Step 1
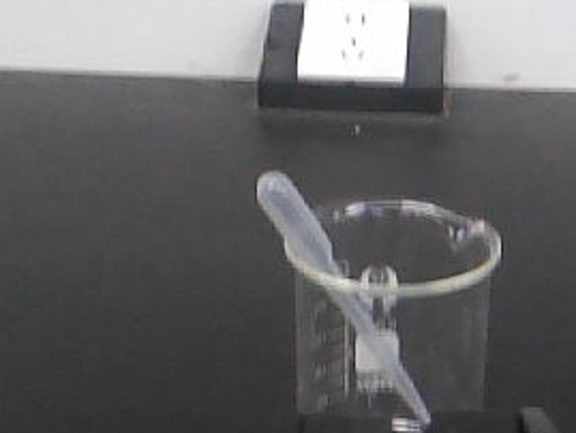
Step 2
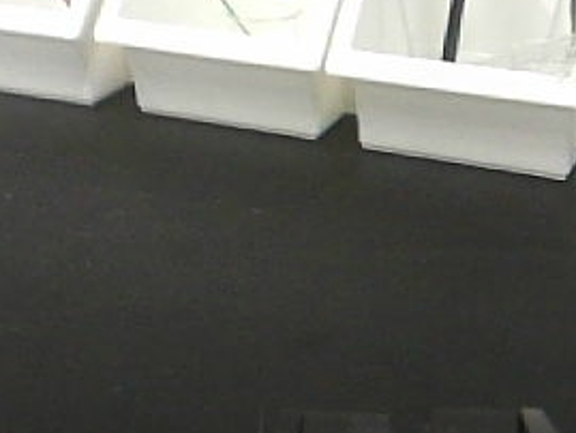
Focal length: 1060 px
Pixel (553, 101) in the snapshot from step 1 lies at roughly 83 cm from the camera.
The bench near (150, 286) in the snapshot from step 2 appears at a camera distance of 51 cm.
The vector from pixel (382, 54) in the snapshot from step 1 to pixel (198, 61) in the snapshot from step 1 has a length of 17 cm.
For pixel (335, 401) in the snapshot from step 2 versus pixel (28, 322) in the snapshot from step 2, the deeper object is pixel (28, 322) in the snapshot from step 2.
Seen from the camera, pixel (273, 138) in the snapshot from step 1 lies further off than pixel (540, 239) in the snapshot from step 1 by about 17 cm.
